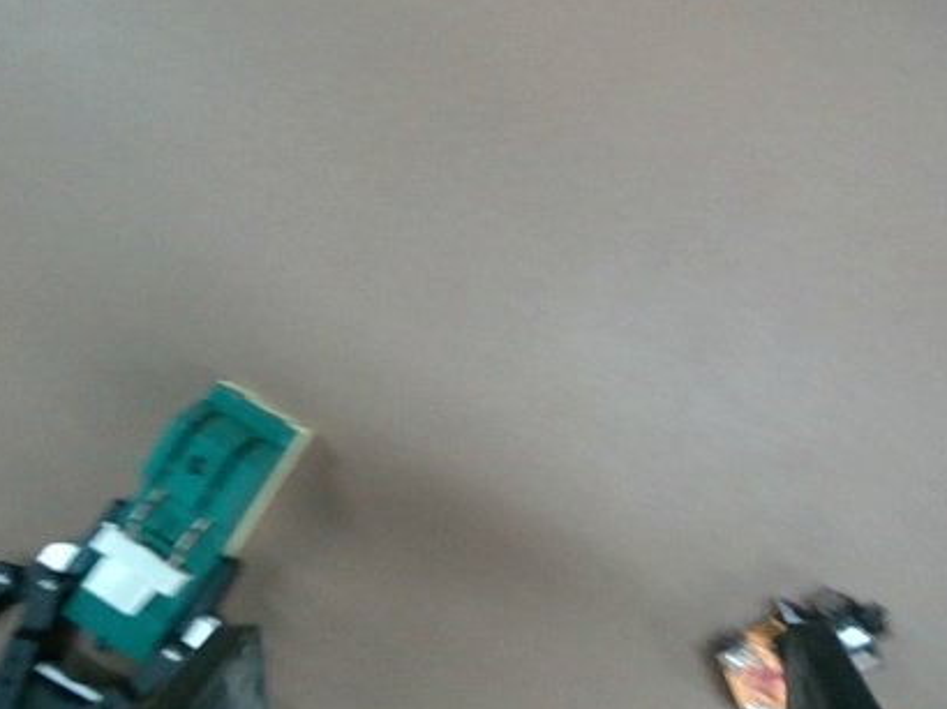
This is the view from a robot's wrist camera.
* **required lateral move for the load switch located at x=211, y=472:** left
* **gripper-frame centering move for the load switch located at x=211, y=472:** 0.142 meters to the left; 0.024 meters down
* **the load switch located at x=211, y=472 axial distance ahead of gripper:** 0.207 meters
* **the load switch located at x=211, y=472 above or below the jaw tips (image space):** above
